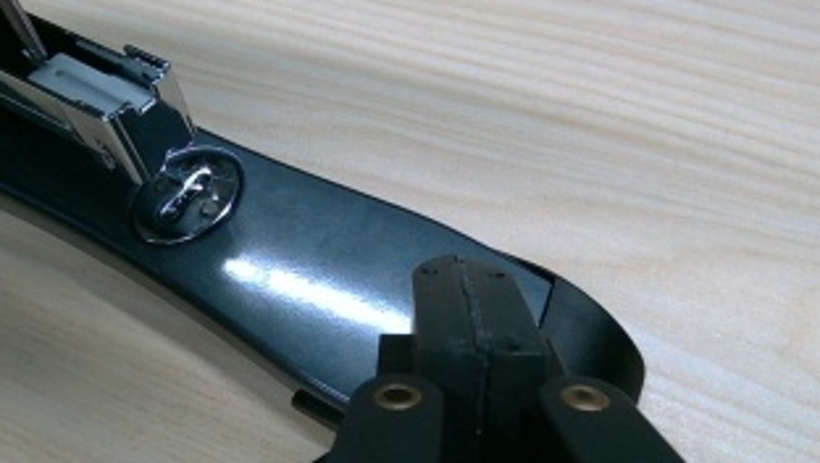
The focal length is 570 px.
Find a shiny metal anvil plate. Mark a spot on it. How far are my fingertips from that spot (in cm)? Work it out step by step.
Where the fingertips would meet: at (451, 306), depth ≈ 11.2 cm
Shiny metal anvil plate: at (187, 195), depth ≈ 12.6 cm
Forward = object depth - fingertip depth = 12.6 - 11.2 = 1.4 cm
Right of the fingertips ≈ -5.7 cm
Down from the fingertips ≈ -2.4 cm
Total distance = √(forward² + right² + down²) = √(1.4² + (-5.7)² + (-2.4)²) = 6.3 cm
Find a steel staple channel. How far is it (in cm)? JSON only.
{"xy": [101, 98], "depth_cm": 11.3}
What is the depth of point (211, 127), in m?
0.166
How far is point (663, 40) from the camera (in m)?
0.185
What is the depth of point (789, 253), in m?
0.143
